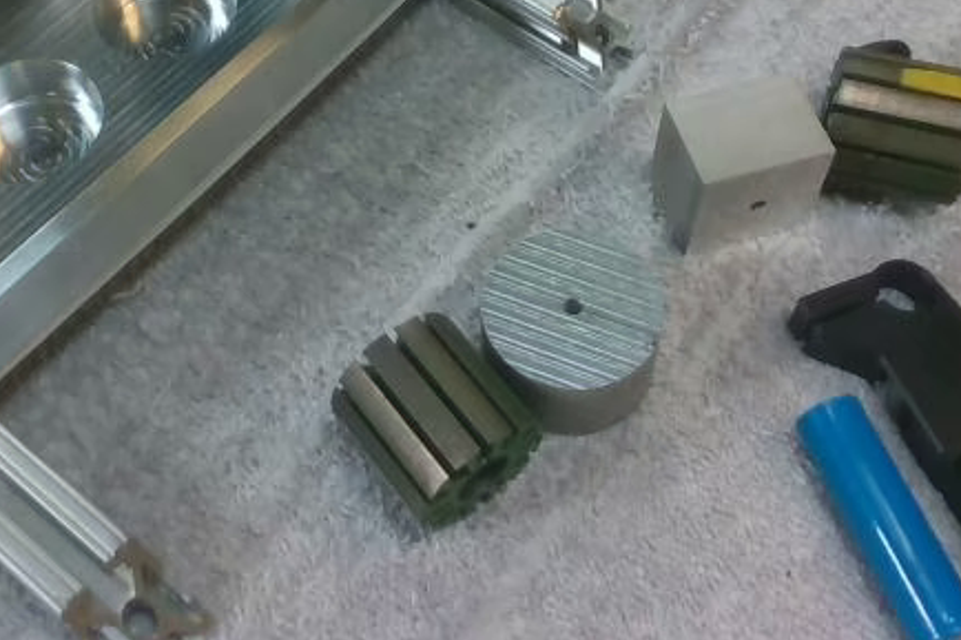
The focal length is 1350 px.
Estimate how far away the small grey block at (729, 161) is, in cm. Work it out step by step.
True size ~ 5.0 cm
Opposite edges: (653, 184), (825, 134)
Size in pixels = sqrt((825 - 653)**2 + (184 - 134)**2) = 179 px
Distance = focal length * true size / size in pixels = 1350 * 5.0 / 179 = 37.7 cm
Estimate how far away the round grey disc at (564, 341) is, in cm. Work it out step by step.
True size ~ 5.0 cm
Opposite edges: (543, 427), (589, 242)
Size in pixels = sqrt((589 - 543)**2 + (427 - 242)**2) = 191 px
Distance = focal length * true size / size in pixels = 1350 * 5.0 / 191 = 35.3 cm
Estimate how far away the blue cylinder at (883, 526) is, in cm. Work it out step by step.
True size ~ 1.7 cm
Opposite edges: (855, 542), (917, 508)
Size in pixels = sqrt((917 - 855)**2 + (542 - 508)**2) = 71 px
Distance = focal length * true size / size in pixels = 1350 * 1.7 / 71 = 32.3 cm
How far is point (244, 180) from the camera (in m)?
0.404
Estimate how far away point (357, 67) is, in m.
0.427
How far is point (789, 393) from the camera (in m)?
0.365
